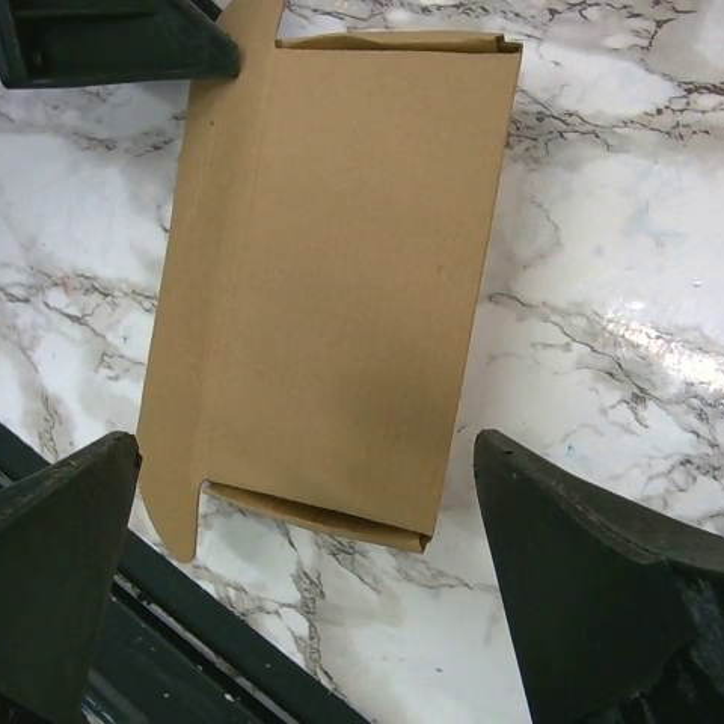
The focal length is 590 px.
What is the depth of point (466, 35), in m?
0.208
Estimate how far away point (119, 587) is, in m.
0.319
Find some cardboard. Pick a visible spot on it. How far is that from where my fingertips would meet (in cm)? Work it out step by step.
Where the fingertips would meet: pixel (302, 443), depth ≈ 14.9 cm
Cardboard: pixel (341, 166), depth ≈ 21.8 cm
Forward = object depth − fingertip depth = 21.8 − 14.9 = 6.9 cm
Right of the fingertips ≈ 1.2 cm
Down from the fingertips ≈ -9.3 cm
Total distance = √(forward² + right² + down²) = √(6.9² + 1.2² + (-9.3)²) = 11.6 cm
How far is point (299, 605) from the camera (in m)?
0.283
